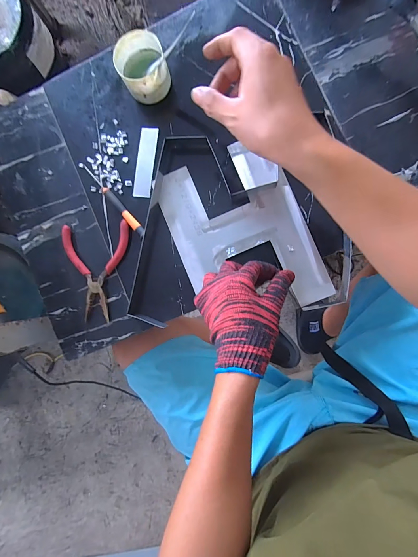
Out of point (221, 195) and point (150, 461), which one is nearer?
point (221, 195)

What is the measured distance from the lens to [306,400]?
1.467ft

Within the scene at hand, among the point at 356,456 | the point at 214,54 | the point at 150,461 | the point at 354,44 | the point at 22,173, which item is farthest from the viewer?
the point at 150,461

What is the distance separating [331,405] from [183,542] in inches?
10.65

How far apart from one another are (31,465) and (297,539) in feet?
3.86

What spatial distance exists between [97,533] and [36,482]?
0.29 metres

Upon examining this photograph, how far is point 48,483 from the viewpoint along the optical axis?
3.413ft

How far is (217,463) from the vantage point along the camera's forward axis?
0.952ft

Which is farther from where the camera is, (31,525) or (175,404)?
(31,525)

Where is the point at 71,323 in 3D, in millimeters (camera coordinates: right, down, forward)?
(-210, 68, 433)

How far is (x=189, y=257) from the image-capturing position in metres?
0.41

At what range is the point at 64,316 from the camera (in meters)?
0.43

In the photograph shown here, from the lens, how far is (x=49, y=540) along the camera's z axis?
40.72 inches

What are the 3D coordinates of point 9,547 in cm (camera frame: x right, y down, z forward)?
(-73.6, 99.2, 105.0)

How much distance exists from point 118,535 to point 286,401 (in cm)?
99.6

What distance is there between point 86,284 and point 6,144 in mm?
259

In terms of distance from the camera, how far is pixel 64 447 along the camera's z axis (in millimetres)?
1044

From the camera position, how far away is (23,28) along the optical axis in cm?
79.1

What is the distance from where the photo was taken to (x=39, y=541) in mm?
1035

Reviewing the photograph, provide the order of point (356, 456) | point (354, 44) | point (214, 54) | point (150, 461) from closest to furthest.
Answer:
point (214, 54) < point (356, 456) < point (354, 44) < point (150, 461)

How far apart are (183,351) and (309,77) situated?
0.45 metres

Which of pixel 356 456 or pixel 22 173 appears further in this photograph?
pixel 22 173

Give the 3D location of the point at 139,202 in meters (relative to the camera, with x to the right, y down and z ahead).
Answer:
(-0.102, -0.112, 0.420)
